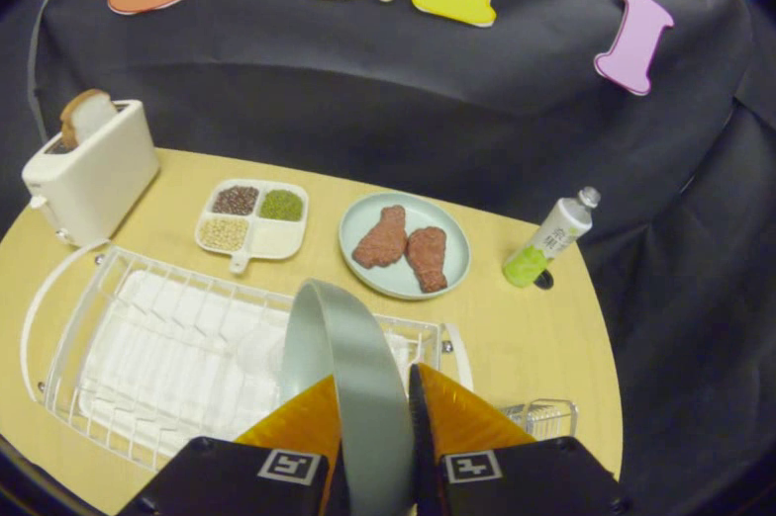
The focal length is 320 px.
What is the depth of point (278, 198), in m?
0.502
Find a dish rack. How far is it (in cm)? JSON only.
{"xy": [162, 378], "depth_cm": 26.0}
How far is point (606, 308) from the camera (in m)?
0.845
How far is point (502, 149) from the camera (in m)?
0.614
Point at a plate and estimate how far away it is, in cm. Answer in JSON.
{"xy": [391, 279], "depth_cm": 45.0}
